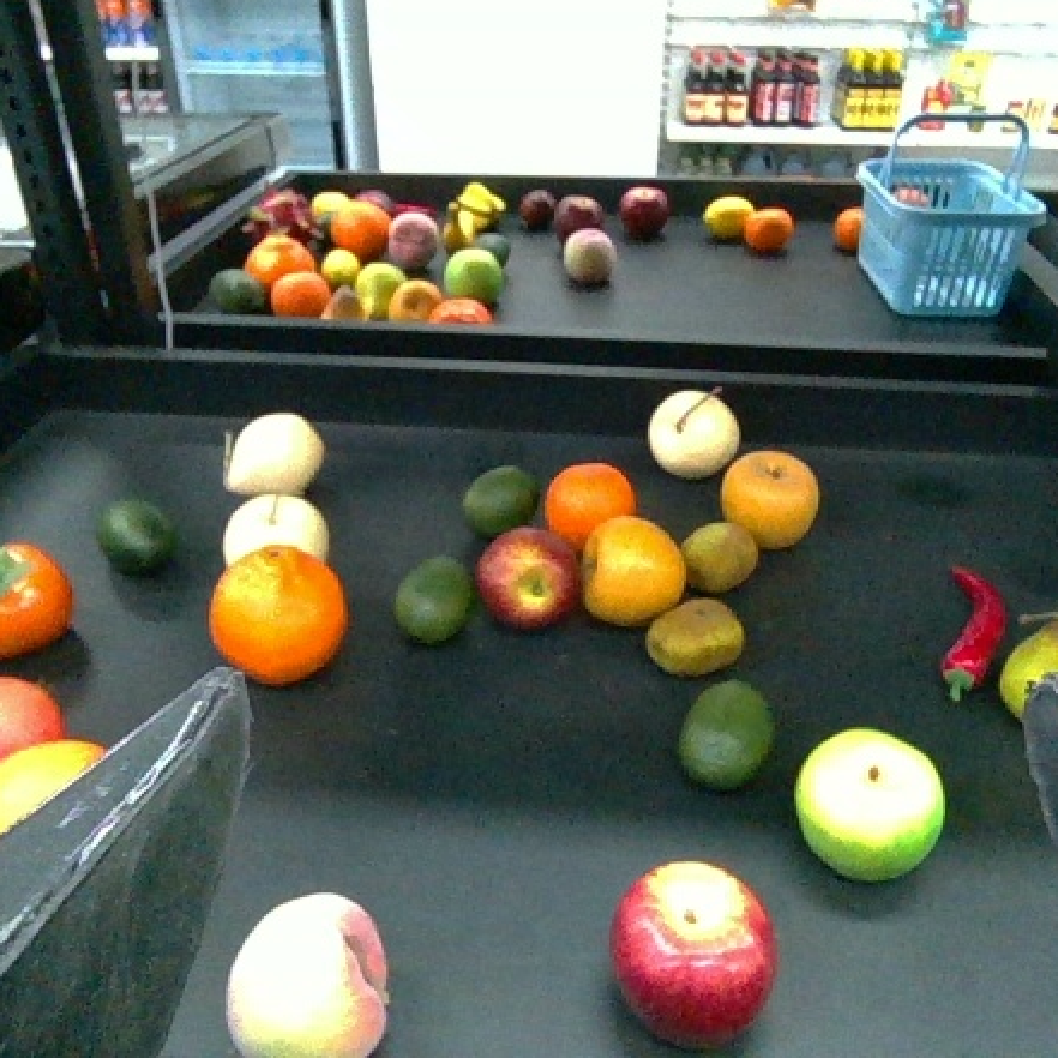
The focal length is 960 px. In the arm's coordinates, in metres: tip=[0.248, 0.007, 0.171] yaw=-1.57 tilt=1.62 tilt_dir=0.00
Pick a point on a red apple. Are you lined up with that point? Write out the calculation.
Red apple: pixel (692, 936)
Going straight down, the gripper lands: below the picture
Gap right in the picture ≈ 0.052 m
Gap up in the picture ≈ 0.227 m
Picture right, in the arm's axes = (cos(yaw), sin(yaw)) = (cos(-1.57), sin(-1.57)) = (0.001, -1.000)
Picture up, in the arm's axes = (-sin(yaw), cos(yaw)) = (1.000, 0.001)
Move = gap right * picture right + gap up * picture up = 0.052 * (0.001, -1.000) + 0.227 * (1.000, 0.001) = (0.227, -0.052) m
Goal = tip + move = (0.248, 0.007) + (0.227, -0.052) = (0.475, -0.045) m
Length of the move = sqrt(0.227^2 + (-0.052)^2) = 0.233 m
Lined up (within 0.02 m)? 0.233 >= 0.02, so no
